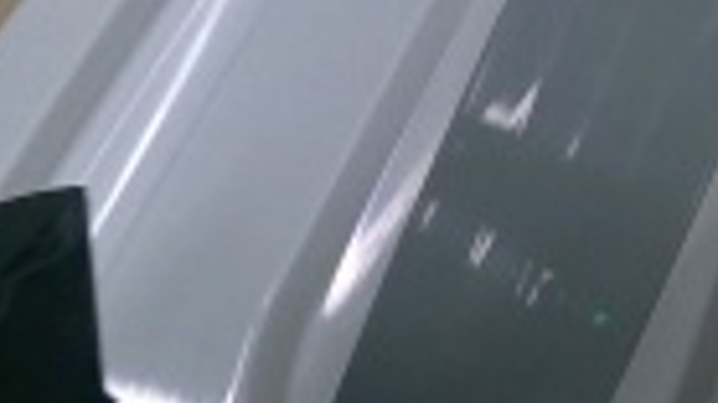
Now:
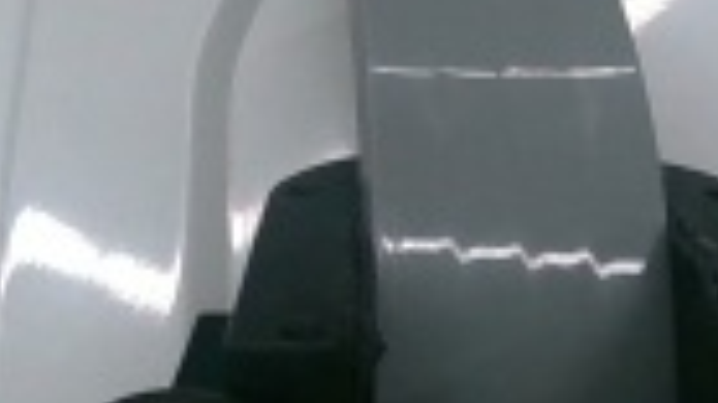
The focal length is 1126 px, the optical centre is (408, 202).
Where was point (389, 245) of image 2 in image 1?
moved
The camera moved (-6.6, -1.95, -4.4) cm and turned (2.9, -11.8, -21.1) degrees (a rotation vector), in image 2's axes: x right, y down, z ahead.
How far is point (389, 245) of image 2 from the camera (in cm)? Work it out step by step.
Match in image 1: it moved, so can't triangulate
Depth ≈ 8.9 cm
